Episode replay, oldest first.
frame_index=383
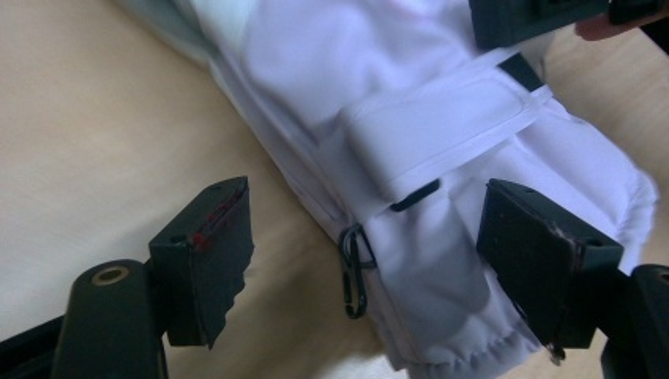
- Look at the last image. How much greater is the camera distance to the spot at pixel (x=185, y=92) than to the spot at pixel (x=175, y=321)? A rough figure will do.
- 8 cm.
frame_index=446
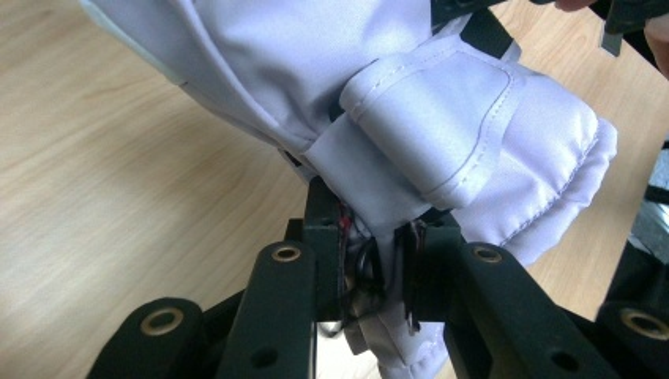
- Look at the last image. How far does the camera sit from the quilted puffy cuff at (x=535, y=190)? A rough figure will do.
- 11 cm.
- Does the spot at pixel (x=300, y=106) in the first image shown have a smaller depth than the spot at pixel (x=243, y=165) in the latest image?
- Yes.
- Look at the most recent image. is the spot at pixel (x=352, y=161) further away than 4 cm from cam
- Yes.
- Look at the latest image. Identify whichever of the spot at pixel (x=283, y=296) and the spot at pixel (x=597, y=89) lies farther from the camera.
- The spot at pixel (x=597, y=89).
